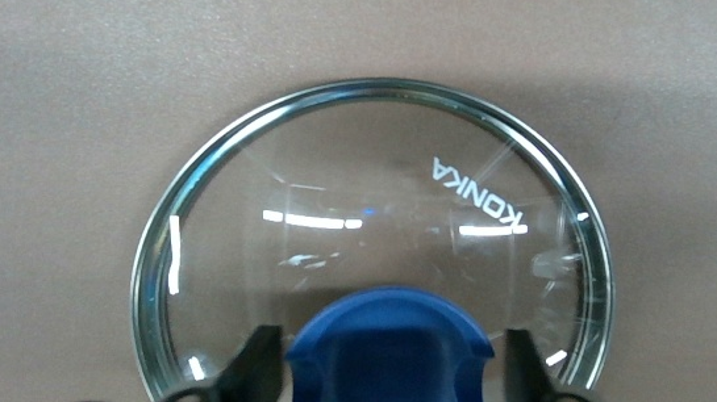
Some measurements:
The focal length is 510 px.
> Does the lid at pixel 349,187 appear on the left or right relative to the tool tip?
left
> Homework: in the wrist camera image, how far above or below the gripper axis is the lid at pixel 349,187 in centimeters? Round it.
up 6 cm
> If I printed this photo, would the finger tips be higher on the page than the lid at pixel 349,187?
no
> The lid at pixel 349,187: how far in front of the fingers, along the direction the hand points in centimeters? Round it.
around 2 cm
